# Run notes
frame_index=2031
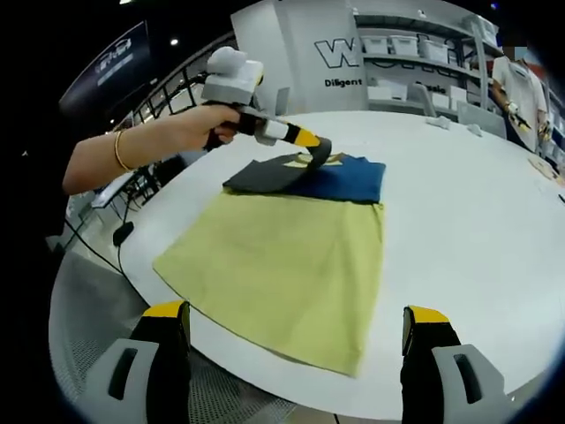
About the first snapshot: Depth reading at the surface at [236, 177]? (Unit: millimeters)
441 millimeters.

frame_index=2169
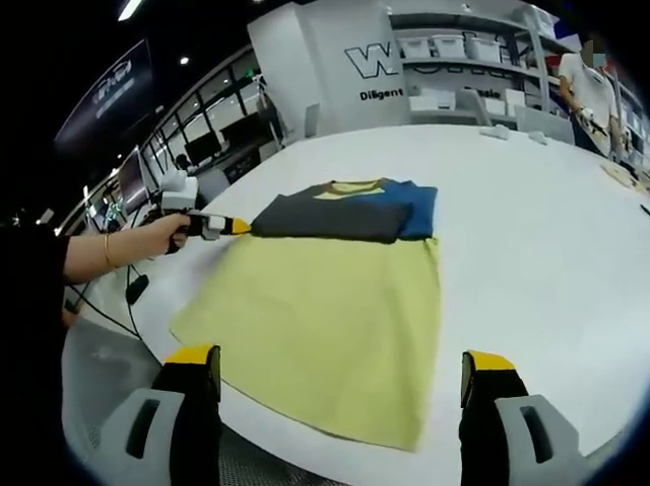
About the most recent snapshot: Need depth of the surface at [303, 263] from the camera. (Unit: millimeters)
295 millimeters.

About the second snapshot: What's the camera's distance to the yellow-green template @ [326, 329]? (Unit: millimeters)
209 millimeters.

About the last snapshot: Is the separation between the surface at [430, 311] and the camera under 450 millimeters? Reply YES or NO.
YES.

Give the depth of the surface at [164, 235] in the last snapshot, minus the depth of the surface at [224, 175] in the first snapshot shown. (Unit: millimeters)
-250 millimeters.

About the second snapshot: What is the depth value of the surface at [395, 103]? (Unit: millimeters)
2039 millimeters.

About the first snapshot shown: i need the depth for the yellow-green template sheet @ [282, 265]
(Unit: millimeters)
232 millimeters.

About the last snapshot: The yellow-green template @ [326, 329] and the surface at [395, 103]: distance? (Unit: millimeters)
2721 millimeters.

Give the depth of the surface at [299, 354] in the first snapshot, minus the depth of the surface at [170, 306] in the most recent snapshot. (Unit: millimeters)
-160 millimeters.

